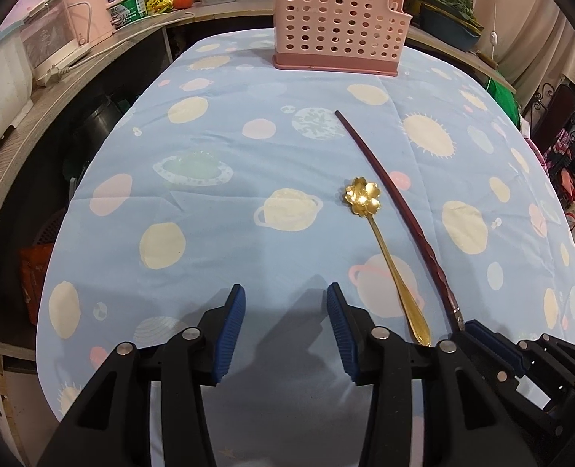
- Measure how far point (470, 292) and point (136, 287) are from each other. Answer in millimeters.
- around 234 millimeters
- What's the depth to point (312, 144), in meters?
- around 0.18 meters
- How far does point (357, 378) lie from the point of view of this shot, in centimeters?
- around 7 centimeters
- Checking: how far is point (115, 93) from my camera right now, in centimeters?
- around 38 centimeters
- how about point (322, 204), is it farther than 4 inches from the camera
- yes
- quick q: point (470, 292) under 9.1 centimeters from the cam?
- no
